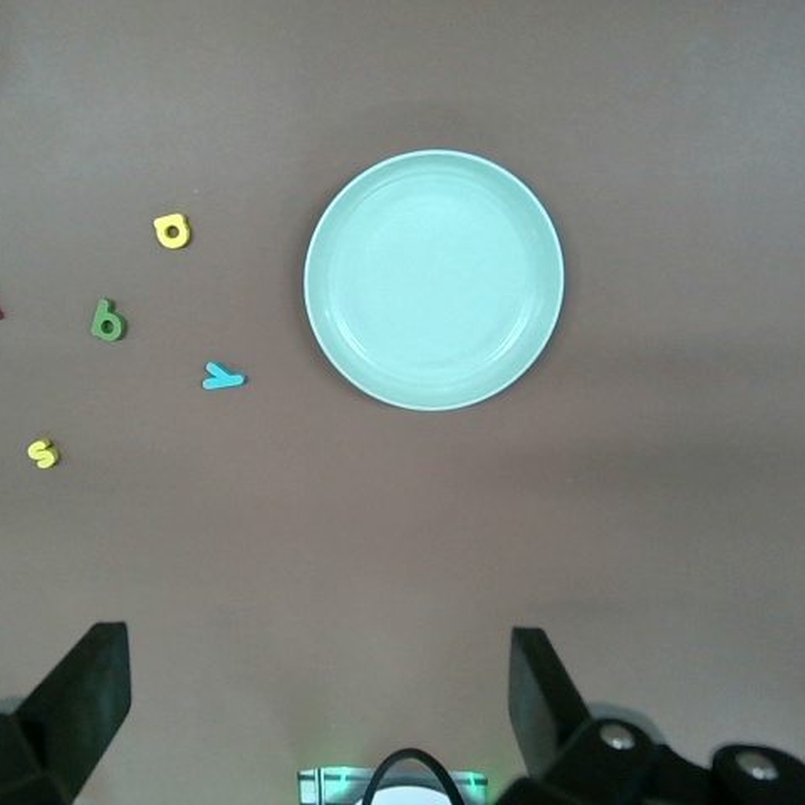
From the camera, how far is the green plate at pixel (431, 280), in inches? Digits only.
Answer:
20.4
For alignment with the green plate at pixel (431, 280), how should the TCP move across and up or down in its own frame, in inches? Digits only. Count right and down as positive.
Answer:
2.6, -4.6
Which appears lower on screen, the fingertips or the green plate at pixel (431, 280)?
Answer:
the fingertips
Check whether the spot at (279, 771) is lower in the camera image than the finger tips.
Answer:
yes
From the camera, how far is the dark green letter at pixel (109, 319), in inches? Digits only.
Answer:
21.2
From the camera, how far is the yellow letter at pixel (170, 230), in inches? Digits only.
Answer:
20.4
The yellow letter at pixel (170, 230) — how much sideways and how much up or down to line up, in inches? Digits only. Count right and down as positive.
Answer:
-5.7, -6.2
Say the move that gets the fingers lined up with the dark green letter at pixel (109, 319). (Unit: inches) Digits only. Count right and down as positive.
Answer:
-7.9, -3.4
